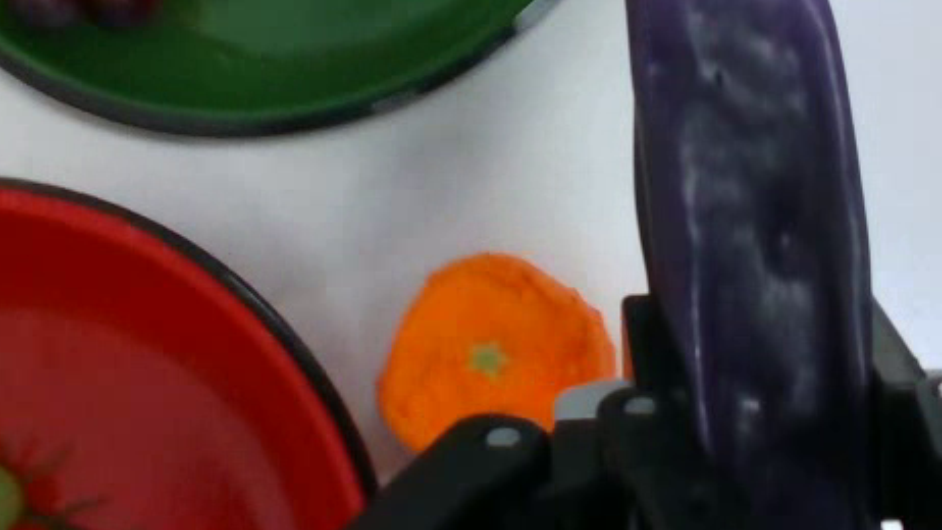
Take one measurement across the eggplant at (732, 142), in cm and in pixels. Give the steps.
Real size ≈ 2.9 cm
Edge pixels: (635, 153), (851, 129)
Size in the image = sqrt((851 - 635)^2 + (153 - 129)^2) = 217 px
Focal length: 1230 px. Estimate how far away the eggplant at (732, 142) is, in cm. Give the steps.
Depth = focal length * real size / size in the image = 1230 * 2.9 / 217 = 16.4 cm
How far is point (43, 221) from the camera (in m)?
0.32
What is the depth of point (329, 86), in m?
0.33
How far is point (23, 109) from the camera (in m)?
0.35
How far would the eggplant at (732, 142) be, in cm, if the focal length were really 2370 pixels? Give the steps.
Depth = focal length * real size / size in the image = 2370 * 2.9 / 217 = 31.7 cm
